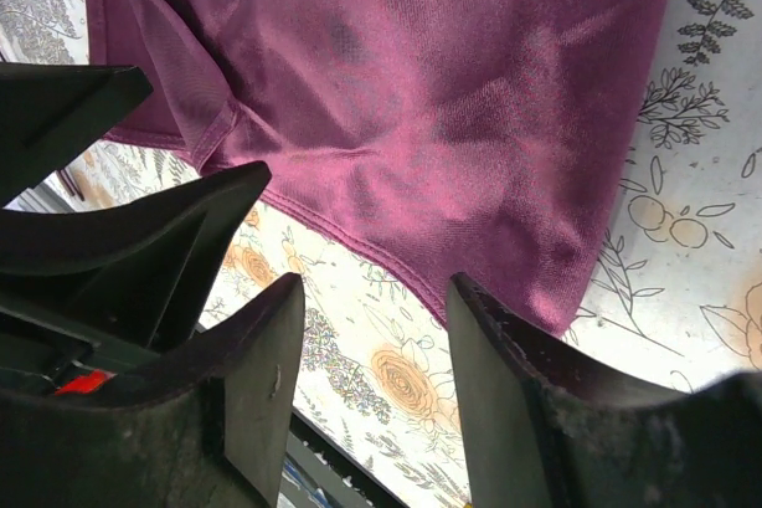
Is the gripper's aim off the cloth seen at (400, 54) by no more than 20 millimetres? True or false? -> false
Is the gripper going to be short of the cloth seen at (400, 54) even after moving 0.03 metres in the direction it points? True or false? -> true
